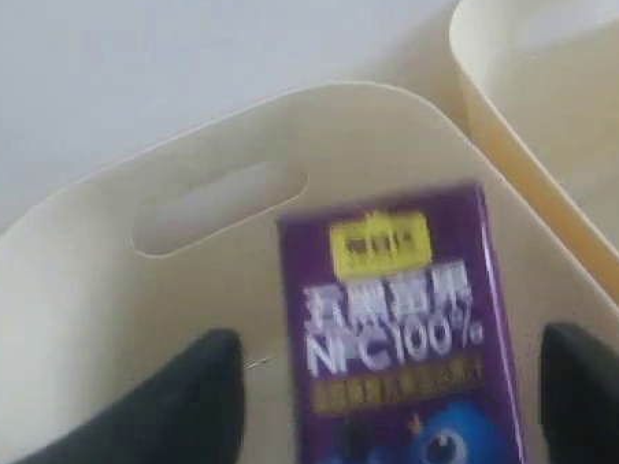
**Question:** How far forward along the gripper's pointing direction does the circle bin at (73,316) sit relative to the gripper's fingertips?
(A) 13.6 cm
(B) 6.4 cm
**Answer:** (A) 13.6 cm

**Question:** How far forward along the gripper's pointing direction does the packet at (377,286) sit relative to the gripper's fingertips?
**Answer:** 1.1 cm

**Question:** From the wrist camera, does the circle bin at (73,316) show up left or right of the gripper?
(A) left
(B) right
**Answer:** (A) left

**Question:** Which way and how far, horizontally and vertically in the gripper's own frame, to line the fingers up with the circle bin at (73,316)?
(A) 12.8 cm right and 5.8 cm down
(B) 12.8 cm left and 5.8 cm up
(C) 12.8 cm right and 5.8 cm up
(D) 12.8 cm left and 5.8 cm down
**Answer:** (D) 12.8 cm left and 5.8 cm down

